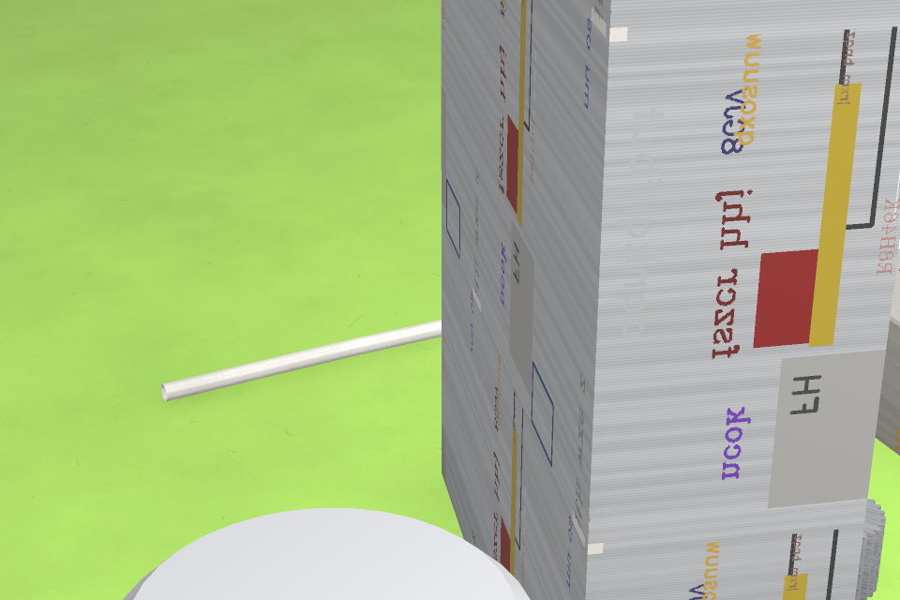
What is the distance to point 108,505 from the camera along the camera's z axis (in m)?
0.533

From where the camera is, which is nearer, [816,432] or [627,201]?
[627,201]

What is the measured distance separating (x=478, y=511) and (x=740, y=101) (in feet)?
0.635

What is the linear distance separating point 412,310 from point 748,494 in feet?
0.975

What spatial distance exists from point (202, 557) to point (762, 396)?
0.377 ft

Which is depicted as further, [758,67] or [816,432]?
[816,432]

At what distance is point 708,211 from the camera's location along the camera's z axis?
33.2 cm

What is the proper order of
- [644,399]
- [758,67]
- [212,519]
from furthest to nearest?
[212,519]
[644,399]
[758,67]

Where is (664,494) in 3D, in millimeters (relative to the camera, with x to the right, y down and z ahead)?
(43, 39, 359)

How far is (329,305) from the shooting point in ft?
2.141

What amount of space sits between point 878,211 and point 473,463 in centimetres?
17.8

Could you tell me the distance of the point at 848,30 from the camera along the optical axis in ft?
1.054

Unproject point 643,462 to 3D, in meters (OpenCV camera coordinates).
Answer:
(0.038, 0.032, 0.355)

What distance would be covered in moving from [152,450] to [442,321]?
0.108 m

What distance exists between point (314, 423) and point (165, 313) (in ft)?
0.322

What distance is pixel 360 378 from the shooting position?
1.979 feet

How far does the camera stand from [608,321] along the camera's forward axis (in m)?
0.339

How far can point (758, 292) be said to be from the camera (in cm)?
34.2

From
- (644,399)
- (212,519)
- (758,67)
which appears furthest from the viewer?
(212,519)

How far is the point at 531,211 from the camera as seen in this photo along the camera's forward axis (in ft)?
1.278

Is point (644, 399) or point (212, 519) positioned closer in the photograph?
point (644, 399)

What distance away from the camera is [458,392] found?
1.653 ft

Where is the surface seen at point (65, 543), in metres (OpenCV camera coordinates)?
(-0.111, 0.070, 0.515)
